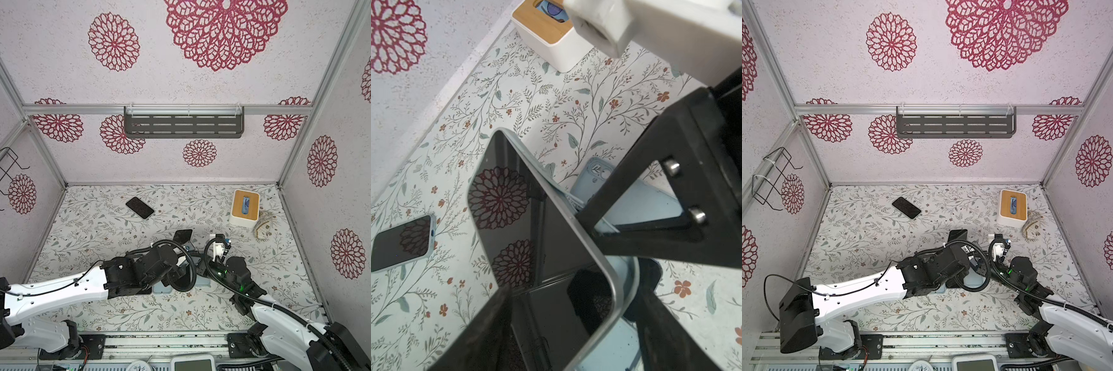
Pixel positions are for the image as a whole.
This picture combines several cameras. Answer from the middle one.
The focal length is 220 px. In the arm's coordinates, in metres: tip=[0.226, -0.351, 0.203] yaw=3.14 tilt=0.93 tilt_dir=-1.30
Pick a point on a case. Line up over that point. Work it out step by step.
Case: pixel (613, 344)
Where the gripper would land: (626, 284)
Error right in the image ≈ -0.020 m
Error up in the image ≈ -0.057 m
Image right, in the arm's axes = (cos(yaw), sin(yaw)) = (cos(3.14), sin(3.14)) = (-1.000, 0.002)
Image up, in the arm's axes = (-sin(yaw), cos(yaw)) = (-0.002, -1.000)
Move = error right × image right + error up × image up = -0.020 × (-1.000, 0.002) + (-0.057) × (-0.002, -1.000) = (0.020, 0.057) m
Target = tip + move = (0.226, -0.351) + (0.020, 0.057) = (0.246, -0.294) m
Distance to move = √(0.020² + 0.057²) = 0.060 m
Lined up before moving (within 0.02 m)? 0.060 ≥ 0.02, so no
